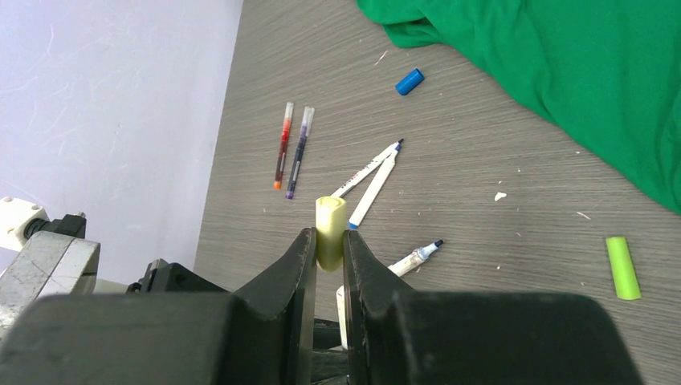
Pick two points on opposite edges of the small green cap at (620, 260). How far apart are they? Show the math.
Real span ≈ 4.1 cm
Endpoints: (614, 237), (630, 299)
Span in the image = √((630 − 614)² + (299 − 237)²) = 64 px
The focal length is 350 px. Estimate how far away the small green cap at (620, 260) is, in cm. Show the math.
Distance from the camera = focal length × real span / span in the image = 350 × 4.1 / 64 = 22.4 cm
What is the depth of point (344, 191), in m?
0.435
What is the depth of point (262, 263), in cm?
54.0
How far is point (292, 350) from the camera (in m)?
0.066
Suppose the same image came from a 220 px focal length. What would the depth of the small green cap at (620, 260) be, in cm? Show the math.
Distance from the camera = focal length × real span / span in the image = 220 × 4.1 / 64 = 14.1 cm
